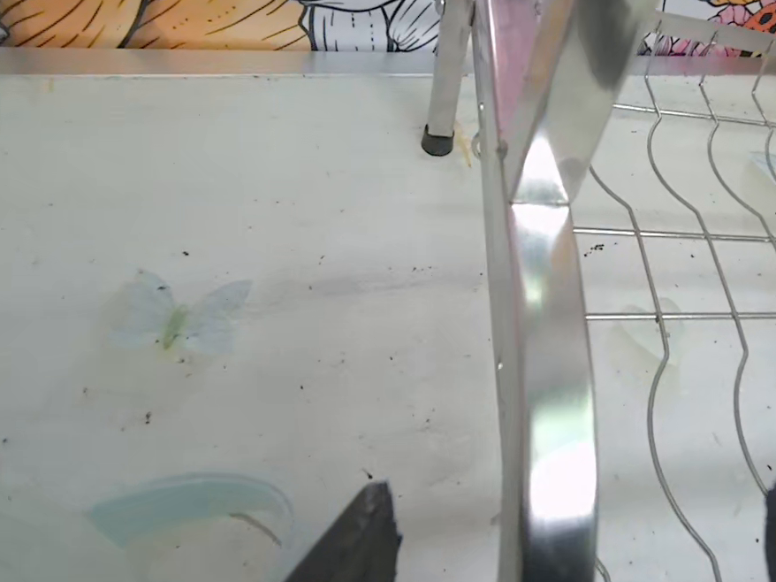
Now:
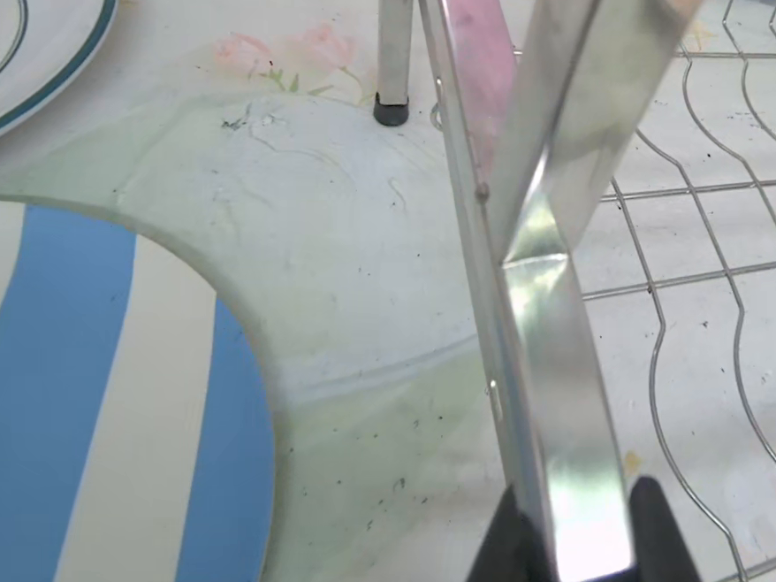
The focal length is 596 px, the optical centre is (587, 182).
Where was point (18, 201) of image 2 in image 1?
out of view
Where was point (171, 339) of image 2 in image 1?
out of view
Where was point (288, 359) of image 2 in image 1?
out of view
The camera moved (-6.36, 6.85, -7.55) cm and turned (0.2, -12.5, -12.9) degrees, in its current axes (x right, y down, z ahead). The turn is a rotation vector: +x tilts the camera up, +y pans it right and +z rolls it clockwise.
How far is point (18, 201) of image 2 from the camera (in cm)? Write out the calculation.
In image 1: out of view, so can't triangulate
Depth by eye ≈ 21.6 cm
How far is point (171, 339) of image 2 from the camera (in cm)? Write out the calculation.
In image 1: out of view, so can't triangulate
Depth by eye ≈ 19.8 cm
